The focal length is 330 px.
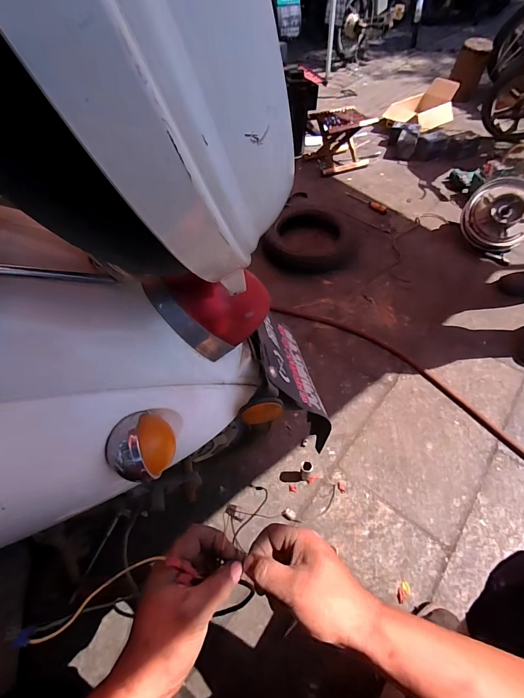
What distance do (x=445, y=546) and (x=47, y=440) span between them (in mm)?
836

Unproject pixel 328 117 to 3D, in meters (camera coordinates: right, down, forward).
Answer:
(0.360, -1.256, 1.787)

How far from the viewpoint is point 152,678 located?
0.271 m

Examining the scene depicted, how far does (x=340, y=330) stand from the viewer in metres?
1.141

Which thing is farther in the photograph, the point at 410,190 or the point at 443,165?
the point at 443,165

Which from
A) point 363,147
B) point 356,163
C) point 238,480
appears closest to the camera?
point 238,480

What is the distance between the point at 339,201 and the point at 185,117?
170.0 centimetres

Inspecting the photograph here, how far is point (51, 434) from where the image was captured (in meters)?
0.356

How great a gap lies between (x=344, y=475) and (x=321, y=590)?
0.573 metres

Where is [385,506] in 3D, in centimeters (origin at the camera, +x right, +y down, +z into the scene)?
(30.1, 38.5, 80.4)

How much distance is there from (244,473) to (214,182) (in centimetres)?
81.6

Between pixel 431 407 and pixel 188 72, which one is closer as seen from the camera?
pixel 188 72

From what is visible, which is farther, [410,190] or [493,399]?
[410,190]

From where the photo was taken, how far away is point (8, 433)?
0.328 meters

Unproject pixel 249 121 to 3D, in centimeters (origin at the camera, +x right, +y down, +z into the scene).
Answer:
(-0.5, -9.0, 13.0)

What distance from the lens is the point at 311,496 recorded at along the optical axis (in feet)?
2.692

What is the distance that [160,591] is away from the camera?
0.998 feet

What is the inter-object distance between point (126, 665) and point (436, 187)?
2.102 meters

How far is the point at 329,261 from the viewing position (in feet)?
4.276

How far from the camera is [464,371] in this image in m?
1.032

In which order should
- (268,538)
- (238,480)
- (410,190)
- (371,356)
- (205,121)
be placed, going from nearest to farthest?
(205,121) → (268,538) → (238,480) → (371,356) → (410,190)

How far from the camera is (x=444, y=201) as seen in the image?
1639 millimetres

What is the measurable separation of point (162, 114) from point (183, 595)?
364mm
